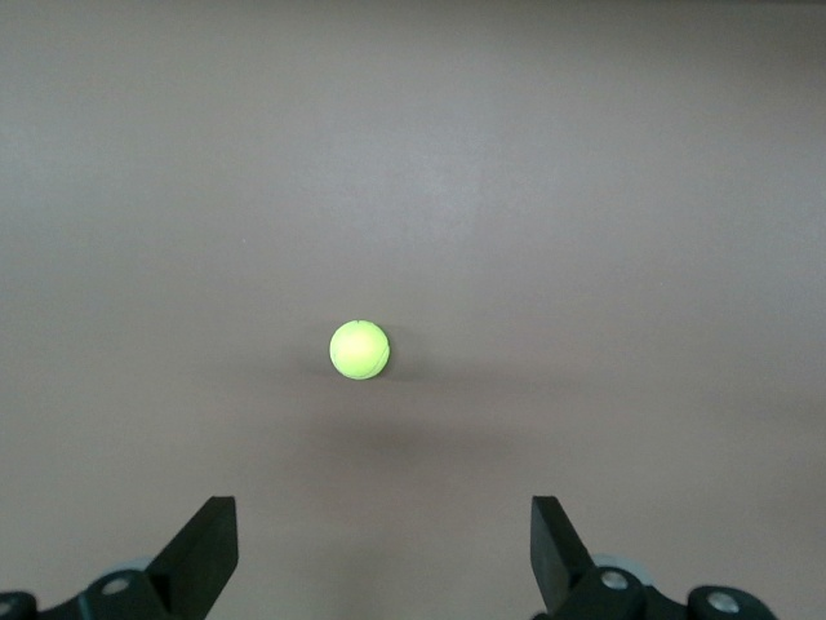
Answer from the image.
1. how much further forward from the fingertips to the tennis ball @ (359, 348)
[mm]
375 mm
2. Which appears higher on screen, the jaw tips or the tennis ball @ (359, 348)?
The tennis ball @ (359, 348)
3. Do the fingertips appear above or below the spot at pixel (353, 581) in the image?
Above
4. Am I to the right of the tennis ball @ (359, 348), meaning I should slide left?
Yes
